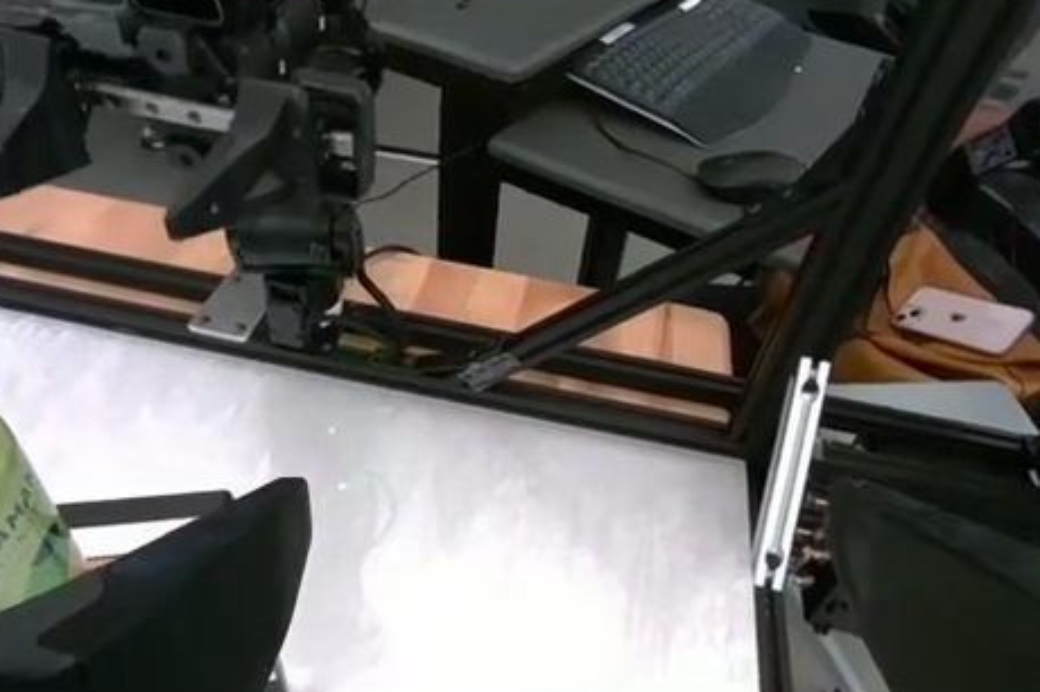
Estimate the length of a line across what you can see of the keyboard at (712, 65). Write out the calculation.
Actual size ≈ 19.1 cm
Endpoints: (639, 27), (779, 100)
Size in the image = sqrt((779 - 639)^2 + (100 - 27)^2) = 158 px
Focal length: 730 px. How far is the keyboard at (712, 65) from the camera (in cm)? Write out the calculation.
Depth = focal length * actual size / size in the image = 730 * 19.1 / 158 = 88.2 cm
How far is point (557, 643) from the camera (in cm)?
43.7
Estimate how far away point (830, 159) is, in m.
0.396
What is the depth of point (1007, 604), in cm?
7.2
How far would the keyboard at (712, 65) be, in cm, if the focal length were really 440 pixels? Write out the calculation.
Depth = focal length * actual size / size in the image = 440 * 19.1 / 158 = 53.2 cm
